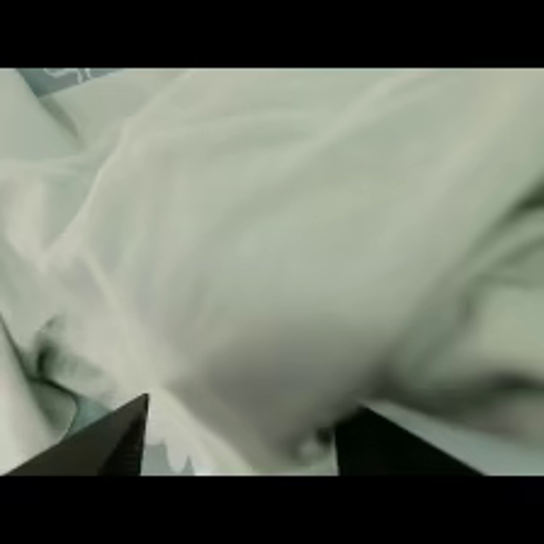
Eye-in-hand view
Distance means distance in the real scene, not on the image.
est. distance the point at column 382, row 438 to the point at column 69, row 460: 3.3 in
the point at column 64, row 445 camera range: 5.8 in
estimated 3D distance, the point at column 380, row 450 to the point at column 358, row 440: 0.6 in
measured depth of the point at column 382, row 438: 6.1 in
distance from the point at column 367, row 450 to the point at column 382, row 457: 0.4 in
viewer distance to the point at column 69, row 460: 5.4 in
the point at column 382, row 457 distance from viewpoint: 5.9 in
